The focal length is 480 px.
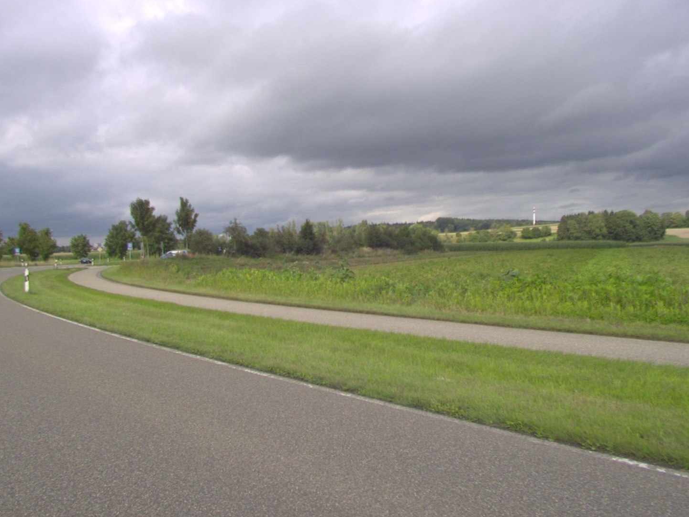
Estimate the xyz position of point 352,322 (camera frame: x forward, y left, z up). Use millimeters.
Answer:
(11932, -176, -1544)

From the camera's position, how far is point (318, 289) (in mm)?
17510

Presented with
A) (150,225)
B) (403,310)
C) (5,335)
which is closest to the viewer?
(5,335)

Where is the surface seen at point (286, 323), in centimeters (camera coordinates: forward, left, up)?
(1101, 135, -146)

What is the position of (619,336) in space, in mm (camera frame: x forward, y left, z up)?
(9366, -5150, -1426)

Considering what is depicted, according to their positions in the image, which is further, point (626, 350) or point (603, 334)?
point (603, 334)

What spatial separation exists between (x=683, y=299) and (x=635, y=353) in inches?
151

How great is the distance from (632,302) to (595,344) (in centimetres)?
405

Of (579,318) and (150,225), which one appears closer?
(579,318)

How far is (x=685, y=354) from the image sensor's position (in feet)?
25.5

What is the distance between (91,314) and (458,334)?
32.8 feet

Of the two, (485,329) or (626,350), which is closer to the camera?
(626,350)

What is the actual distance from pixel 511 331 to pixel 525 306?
6.92 ft

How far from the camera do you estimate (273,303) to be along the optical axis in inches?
633

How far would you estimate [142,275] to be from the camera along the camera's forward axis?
31.4 metres

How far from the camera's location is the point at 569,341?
9.07m

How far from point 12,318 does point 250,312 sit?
6.42 metres

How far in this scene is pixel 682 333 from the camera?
909cm

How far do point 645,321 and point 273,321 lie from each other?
7958 mm

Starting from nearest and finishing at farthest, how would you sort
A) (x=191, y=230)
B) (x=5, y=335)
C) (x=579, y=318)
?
(x=5, y=335) → (x=579, y=318) → (x=191, y=230)

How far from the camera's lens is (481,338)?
9.40 m

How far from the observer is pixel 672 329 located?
951cm

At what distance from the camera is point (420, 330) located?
1052cm
